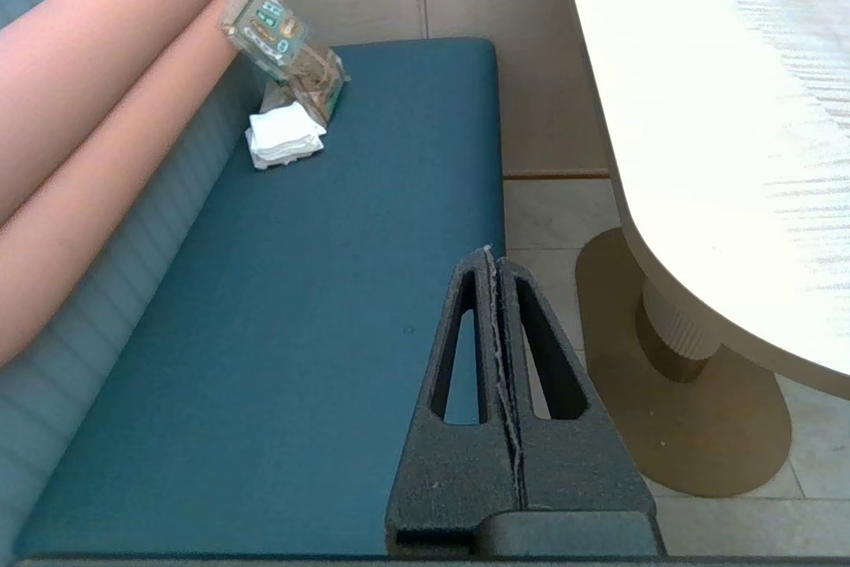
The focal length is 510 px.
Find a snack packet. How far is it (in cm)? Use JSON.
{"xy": [283, 48], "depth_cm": 97.4}
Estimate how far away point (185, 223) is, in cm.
85.3
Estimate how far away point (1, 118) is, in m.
0.507
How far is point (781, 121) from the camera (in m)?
0.435
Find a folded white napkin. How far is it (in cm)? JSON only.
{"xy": [283, 137], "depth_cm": 94.7}
